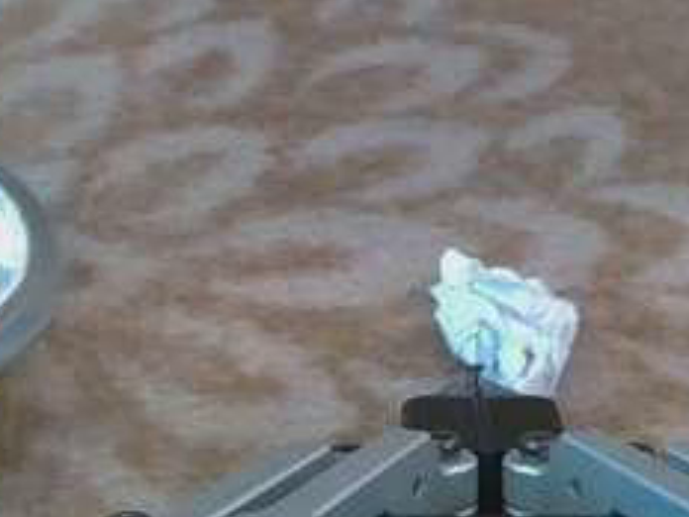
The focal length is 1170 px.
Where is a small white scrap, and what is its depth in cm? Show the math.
Pixel: (506, 313)
Edges: (432, 302), (571, 354)
Size in pixels = sqrt((571 - 432)^2 + (354 - 302)^2) = 148 px
Actual size: about 3.5 cm
Distance from the camera = focal length * actual size / size in pixels = 1170 * 3.5 / 148 = 27.7 cm
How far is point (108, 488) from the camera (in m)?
0.228
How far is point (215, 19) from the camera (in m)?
0.382
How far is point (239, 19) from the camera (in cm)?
38.4
